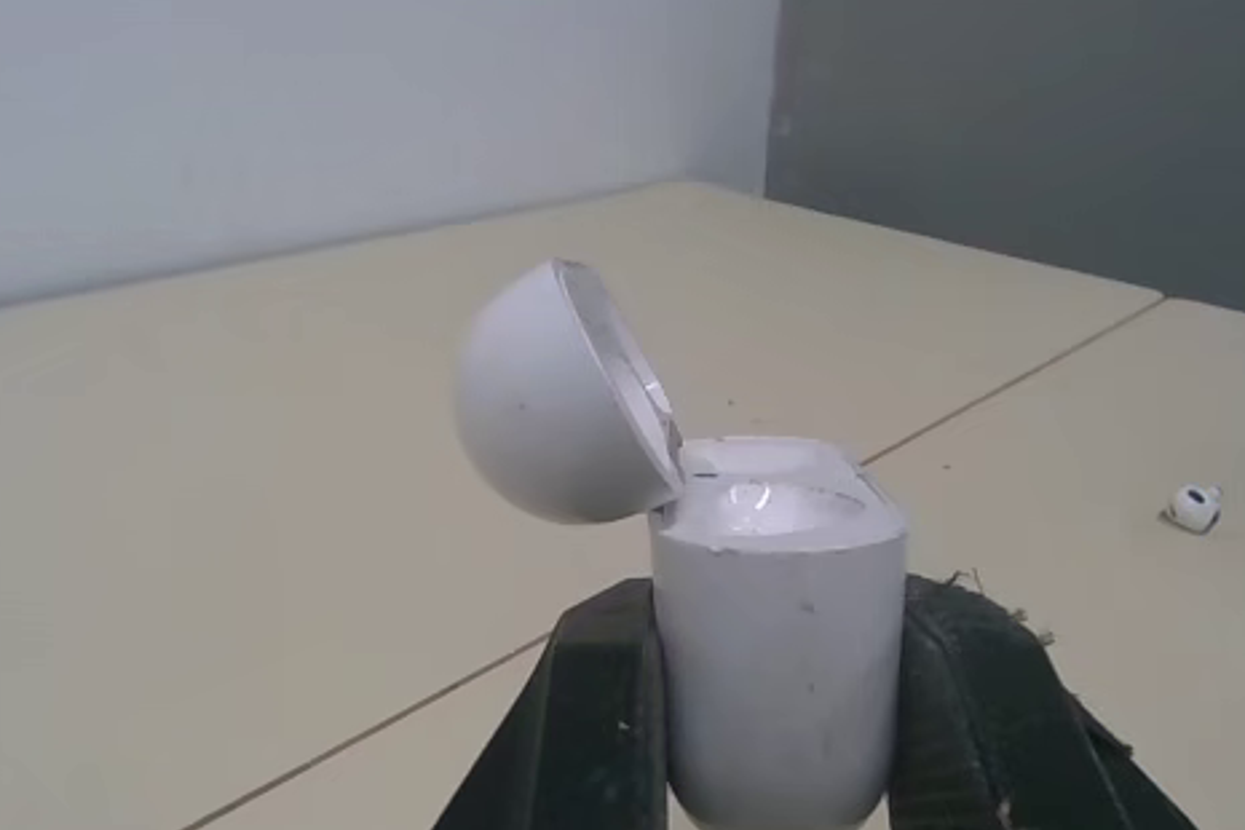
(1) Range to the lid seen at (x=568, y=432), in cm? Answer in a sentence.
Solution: The lid seen at (x=568, y=432) lies at roughly 7.7 cm from the camera.
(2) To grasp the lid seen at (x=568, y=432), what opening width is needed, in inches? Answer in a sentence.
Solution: A gripper closing on the lid seen at (x=568, y=432) needs an opening of about 0.6 in.
